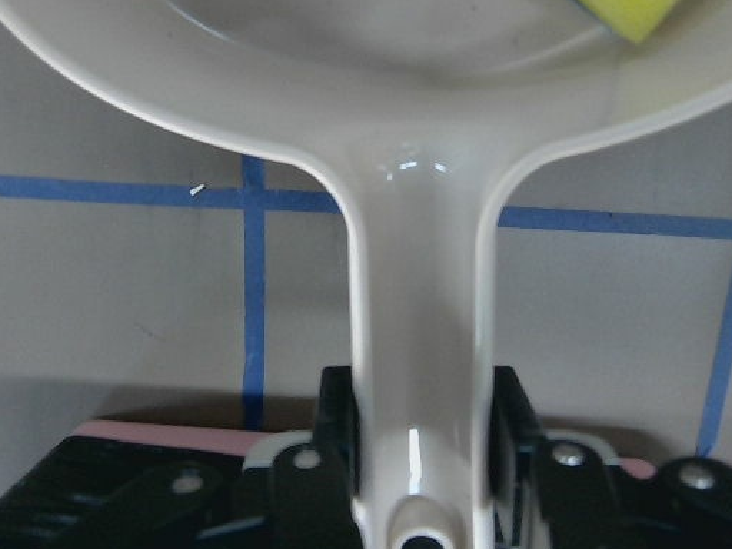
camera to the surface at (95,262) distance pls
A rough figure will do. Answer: 32 cm
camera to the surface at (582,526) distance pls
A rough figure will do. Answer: 9 cm
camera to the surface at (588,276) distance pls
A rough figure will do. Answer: 32 cm
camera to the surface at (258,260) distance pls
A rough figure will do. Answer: 32 cm
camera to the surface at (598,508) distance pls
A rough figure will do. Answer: 9 cm
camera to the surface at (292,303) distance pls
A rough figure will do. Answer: 33 cm
